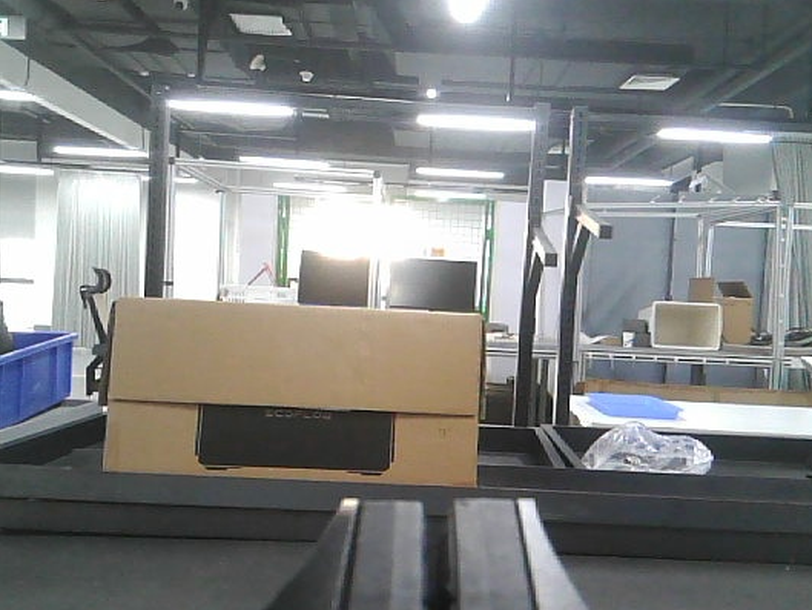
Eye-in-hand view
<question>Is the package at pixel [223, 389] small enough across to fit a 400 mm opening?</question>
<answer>Yes</answer>
